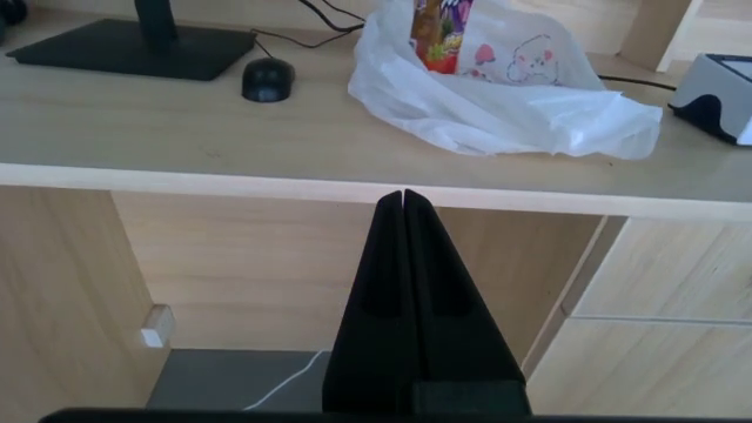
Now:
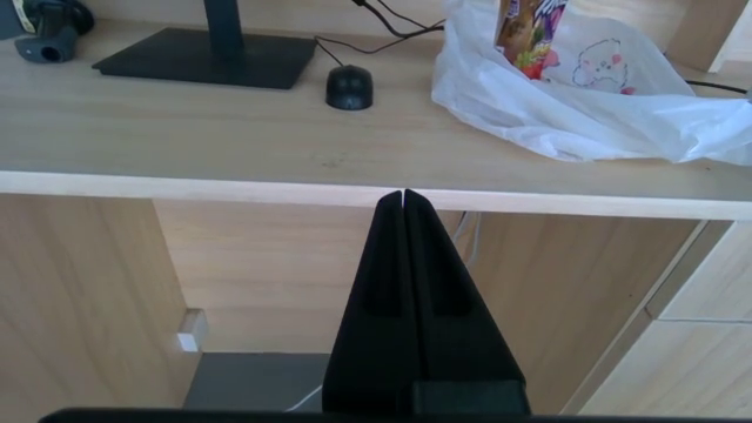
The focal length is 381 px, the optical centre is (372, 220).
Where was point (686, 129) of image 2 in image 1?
[556, 121]
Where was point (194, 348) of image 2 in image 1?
[159, 344]
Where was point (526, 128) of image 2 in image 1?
[425, 120]
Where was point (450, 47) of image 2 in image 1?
[364, 39]
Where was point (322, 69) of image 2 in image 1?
[247, 62]
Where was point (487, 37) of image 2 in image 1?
[403, 29]
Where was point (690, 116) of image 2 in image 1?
[564, 108]
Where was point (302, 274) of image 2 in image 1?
[266, 270]
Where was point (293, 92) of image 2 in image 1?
[213, 84]
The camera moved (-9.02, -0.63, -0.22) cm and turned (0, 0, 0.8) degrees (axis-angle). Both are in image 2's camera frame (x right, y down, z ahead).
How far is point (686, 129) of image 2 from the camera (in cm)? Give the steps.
Same point in image 1: (556, 121)
Lens distortion: small
Corrected for the turn = (556, 121) rotated by (0, 0, -0.8) degrees = (555, 118)
Shift in x = 555 - 686 = -131 px
Pixels from centre = 555 - 372 = 183 px
Depth = (focal length · move right - pixels from centre · move ahead) / shift = (381 · (-9.02) - 183 · (-0.22)) / (-131) = (-3436.62 - (-40.26)) / (-131) = -3396.36 / (-131) = 25.9 cm
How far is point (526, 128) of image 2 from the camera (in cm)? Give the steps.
Same point in image 1: (425, 120)
Lens distortion: small
Corrected for the turn = (425, 120) rotated by (0, 0, -0.8) degrees = (424, 119)
Shift in x = 424 - 526 = -102 px
Pixels from centre = 424 - 372 = 52 px
Depth = (focal length · move right - pixels from centre · move ahead) / shift = (381 · (-9.02) - 52 · (-0.22)) / (-102) = (-3436.62 - (-11.44)) / (-102) = -3425.18 / (-102) = 33.6 cm
